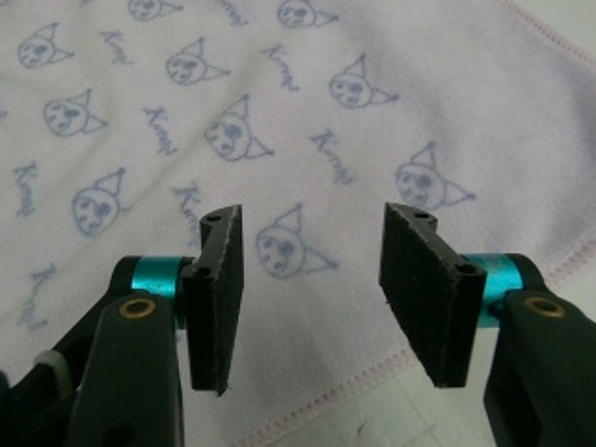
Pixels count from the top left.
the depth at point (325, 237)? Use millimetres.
Its depth is about 147 millimetres.
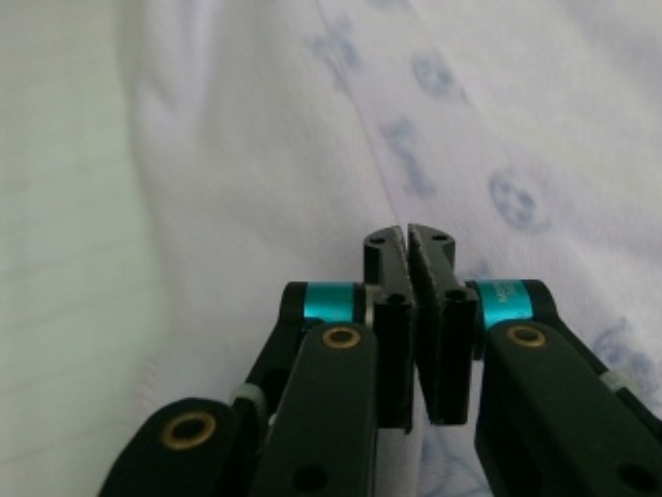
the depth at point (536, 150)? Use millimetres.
Its depth is about 174 millimetres.
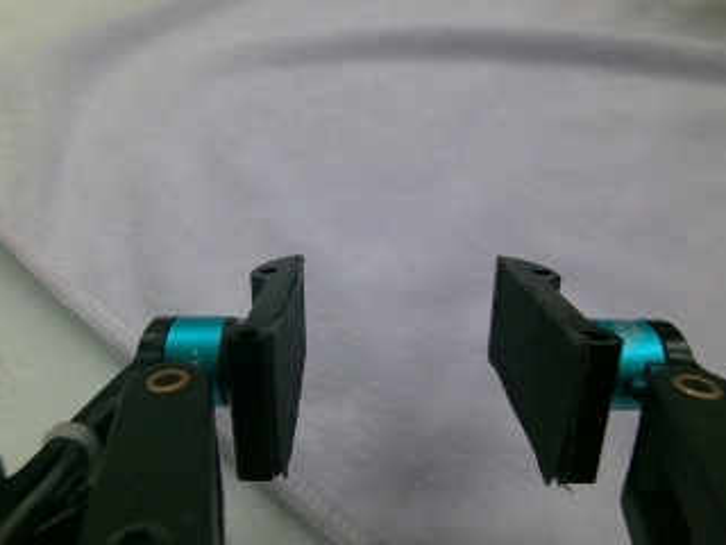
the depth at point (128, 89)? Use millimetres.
Its depth is about 229 millimetres.
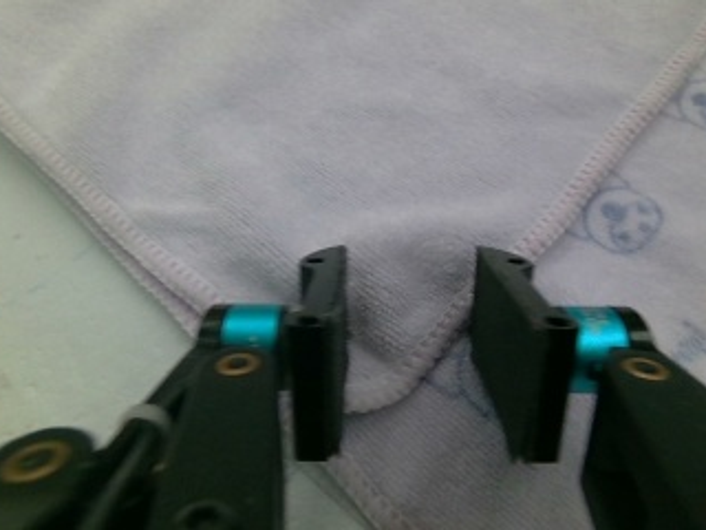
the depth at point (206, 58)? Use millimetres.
Its depth is about 152 millimetres.
